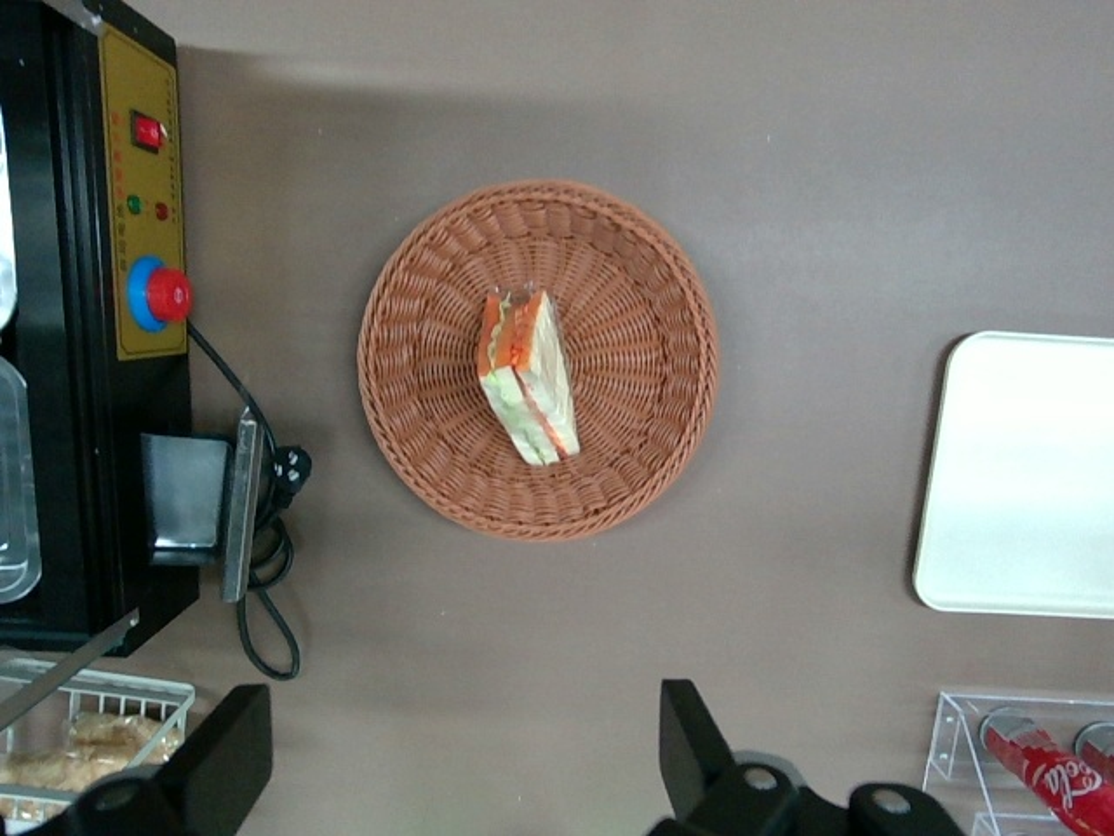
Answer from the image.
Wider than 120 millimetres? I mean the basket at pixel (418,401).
yep
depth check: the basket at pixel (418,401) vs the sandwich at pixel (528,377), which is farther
basket
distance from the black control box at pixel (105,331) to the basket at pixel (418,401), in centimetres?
23
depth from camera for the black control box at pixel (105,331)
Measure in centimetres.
47
